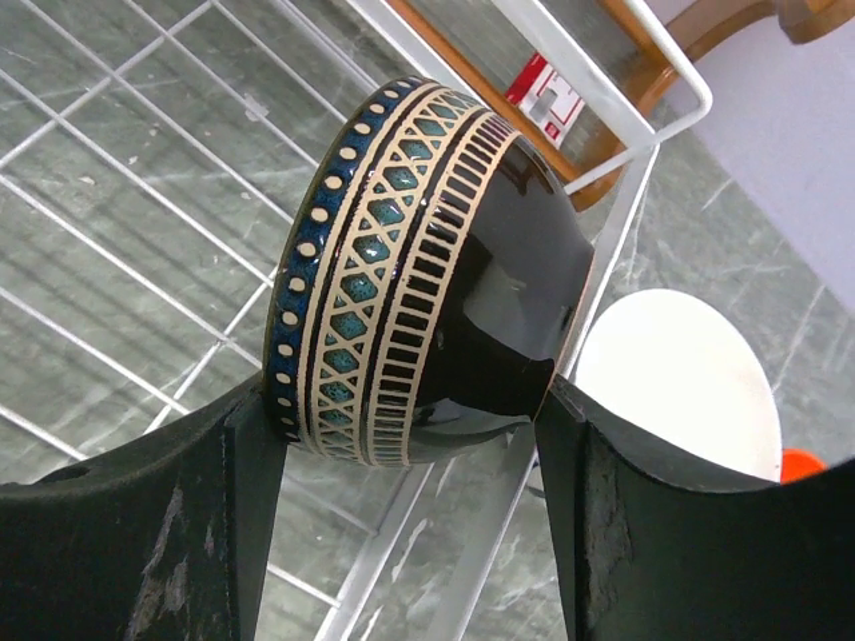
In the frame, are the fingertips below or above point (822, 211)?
below

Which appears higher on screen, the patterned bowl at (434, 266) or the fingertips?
the patterned bowl at (434, 266)

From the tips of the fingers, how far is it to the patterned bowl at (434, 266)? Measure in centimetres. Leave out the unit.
5.1

